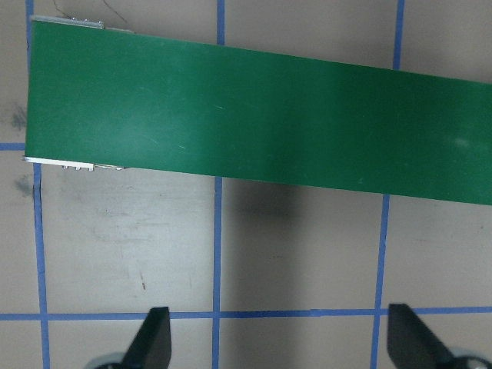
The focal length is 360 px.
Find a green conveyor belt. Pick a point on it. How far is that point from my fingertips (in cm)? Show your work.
Where the fingertips would meet: pixel (275, 313), depth: about 16.0 cm
Green conveyor belt: pixel (120, 99), depth: about 40.5 cm
Forward = object depth - fingertip depth = 40.5 - 16.0 = 24.5 cm
Right of the fingertips: about -15.9 cm
Down from the fingertips: about -15.5 cm
Straight-line distance = sqrt(forward^2 + right^2 + down^2) = sqrt(24.5^2 + (-15.9)^2 + (-15.5)^2) = 33.1 cm
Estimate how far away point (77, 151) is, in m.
0.407
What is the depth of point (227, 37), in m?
0.471
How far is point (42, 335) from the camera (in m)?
0.500
